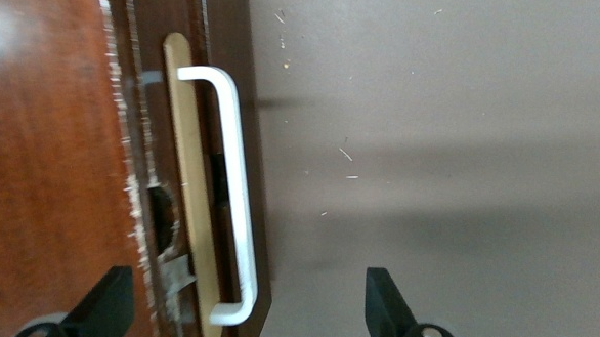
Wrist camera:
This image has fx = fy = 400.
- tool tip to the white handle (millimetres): 107
